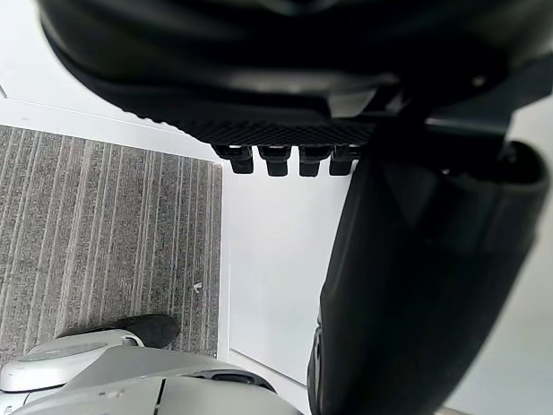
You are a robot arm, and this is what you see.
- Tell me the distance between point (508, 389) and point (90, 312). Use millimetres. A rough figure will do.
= 616
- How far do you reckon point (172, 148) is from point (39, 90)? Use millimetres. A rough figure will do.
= 241
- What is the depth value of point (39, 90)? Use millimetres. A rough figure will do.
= 474
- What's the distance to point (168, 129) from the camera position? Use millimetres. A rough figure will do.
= 582
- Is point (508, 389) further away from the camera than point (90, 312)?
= No.
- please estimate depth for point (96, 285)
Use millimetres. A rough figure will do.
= 527
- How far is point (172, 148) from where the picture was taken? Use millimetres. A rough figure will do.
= 648
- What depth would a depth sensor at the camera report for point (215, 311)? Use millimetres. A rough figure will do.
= 597
